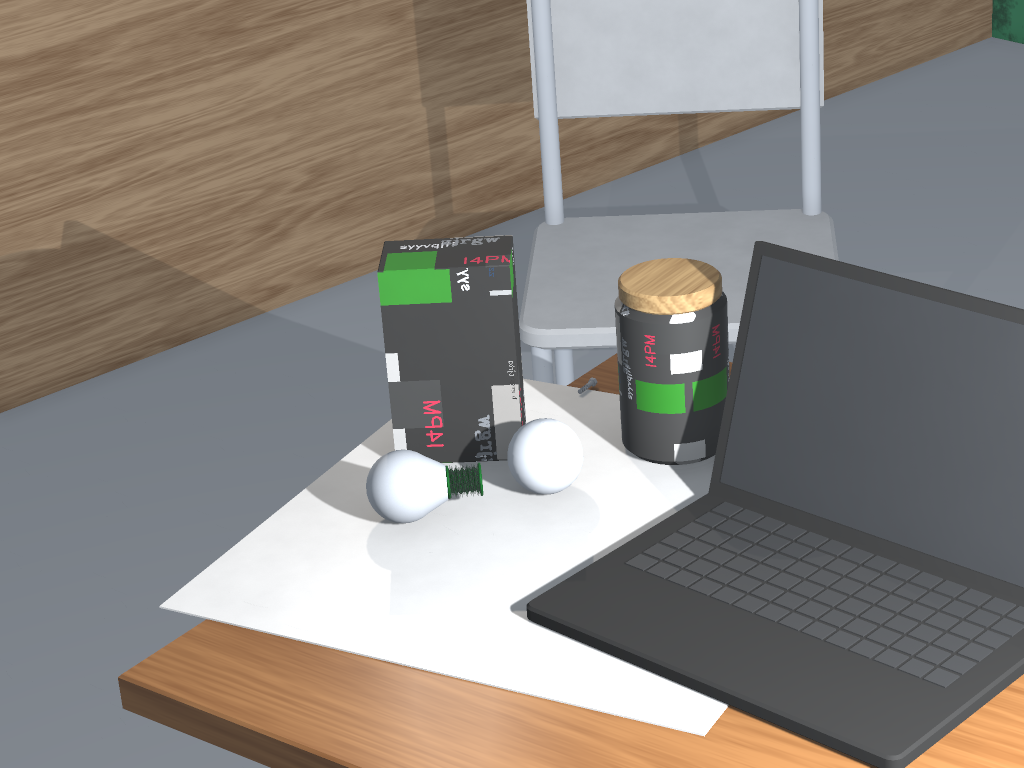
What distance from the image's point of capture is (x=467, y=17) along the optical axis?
15.196 ft

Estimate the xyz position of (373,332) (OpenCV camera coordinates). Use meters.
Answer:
(-0.254, -0.094, 4.391)

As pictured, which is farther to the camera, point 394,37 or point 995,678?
point 394,37

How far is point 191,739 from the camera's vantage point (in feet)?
10.522

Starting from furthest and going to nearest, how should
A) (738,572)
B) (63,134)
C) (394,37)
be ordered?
(394,37) → (63,134) → (738,572)

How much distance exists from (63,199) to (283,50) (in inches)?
20.08

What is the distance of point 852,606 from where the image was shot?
1591mm

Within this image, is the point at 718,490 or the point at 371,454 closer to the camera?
the point at 718,490

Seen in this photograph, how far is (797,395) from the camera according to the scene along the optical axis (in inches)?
66.88

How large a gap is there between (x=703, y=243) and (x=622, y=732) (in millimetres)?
2007

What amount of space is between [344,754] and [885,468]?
0.429 m

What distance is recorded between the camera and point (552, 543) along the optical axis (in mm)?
1723

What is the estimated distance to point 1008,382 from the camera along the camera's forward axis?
1.586 m

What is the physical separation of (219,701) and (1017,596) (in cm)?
53.0

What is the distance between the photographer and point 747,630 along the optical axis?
1575mm

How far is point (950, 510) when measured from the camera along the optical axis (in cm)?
161.9

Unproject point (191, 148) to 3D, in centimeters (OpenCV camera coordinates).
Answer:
(-57.3, -42.1, 429.2)
